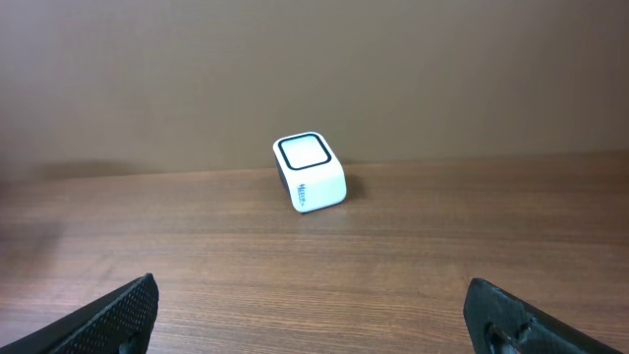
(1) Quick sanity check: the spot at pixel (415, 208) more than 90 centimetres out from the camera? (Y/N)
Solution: N.
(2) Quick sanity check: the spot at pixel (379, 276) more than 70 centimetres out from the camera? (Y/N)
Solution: N.
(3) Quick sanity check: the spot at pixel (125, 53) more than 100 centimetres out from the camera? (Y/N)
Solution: N.
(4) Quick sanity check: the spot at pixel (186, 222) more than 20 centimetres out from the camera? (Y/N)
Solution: Y.
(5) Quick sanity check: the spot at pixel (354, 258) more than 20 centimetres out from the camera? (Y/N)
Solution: Y.
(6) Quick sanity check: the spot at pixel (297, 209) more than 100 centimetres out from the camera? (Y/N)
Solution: N.
